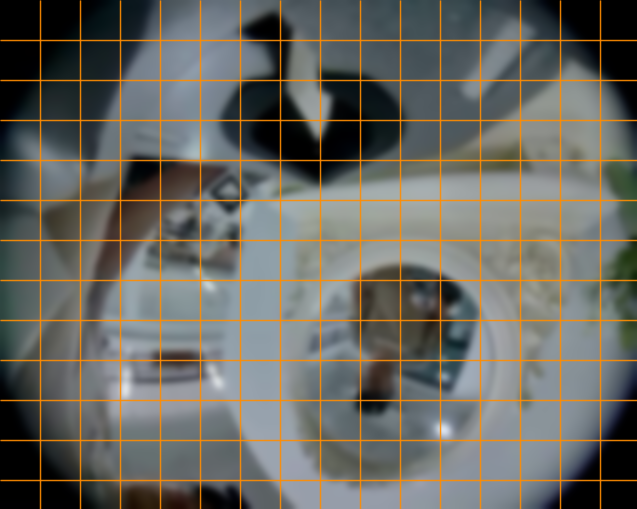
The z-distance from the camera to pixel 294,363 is 39.7 centimeters.
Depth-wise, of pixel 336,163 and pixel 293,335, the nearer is pixel 336,163.
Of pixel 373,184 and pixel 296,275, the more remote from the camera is pixel 296,275.
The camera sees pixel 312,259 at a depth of 42.1 centimeters.
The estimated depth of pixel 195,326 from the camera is 206.9 centimeters.
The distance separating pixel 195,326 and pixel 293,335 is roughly 285.8 centimeters.
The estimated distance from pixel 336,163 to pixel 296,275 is 41.1 centimeters.
